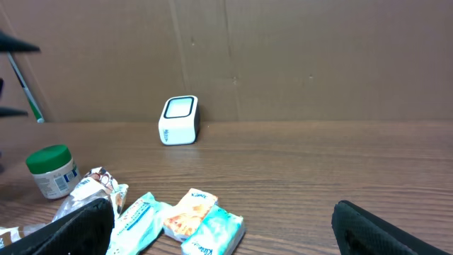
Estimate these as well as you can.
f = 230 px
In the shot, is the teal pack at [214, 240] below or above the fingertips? below
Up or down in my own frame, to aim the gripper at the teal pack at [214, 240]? down
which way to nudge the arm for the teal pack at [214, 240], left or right left
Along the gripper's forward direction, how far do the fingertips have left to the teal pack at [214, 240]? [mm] 119 mm
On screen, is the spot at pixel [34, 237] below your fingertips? yes
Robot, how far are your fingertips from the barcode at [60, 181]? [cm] 44.7 cm
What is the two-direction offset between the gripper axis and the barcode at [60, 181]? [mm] 304 mm left, 195 mm down
